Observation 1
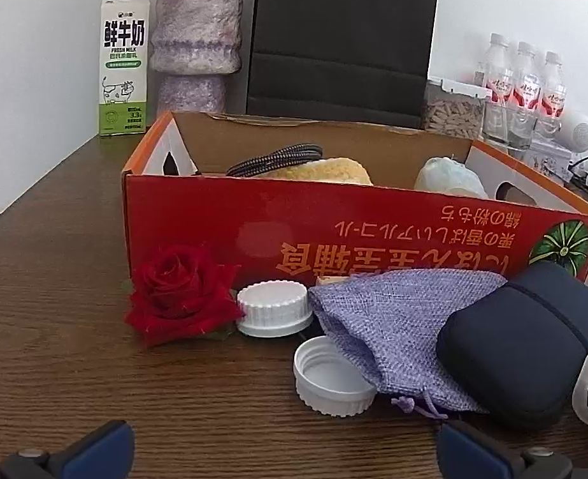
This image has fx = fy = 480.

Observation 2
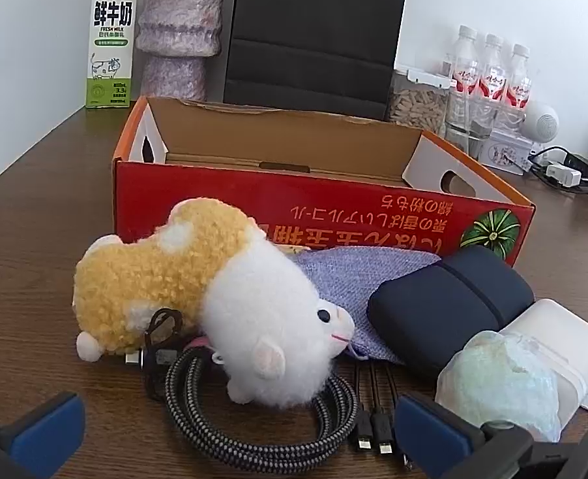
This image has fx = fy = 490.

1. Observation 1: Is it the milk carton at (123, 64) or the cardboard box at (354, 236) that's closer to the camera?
the cardboard box
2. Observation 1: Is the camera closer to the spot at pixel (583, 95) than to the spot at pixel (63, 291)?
no
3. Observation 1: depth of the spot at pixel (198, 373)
212 mm
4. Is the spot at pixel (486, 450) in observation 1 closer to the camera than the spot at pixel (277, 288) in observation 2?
yes
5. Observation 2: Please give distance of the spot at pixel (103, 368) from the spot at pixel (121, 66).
601 mm
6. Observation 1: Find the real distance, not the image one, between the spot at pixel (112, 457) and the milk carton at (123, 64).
639 mm
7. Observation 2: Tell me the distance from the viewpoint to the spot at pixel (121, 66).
696 mm
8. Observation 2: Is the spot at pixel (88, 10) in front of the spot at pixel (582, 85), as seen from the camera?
yes
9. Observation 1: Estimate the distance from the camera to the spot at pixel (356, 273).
284 mm
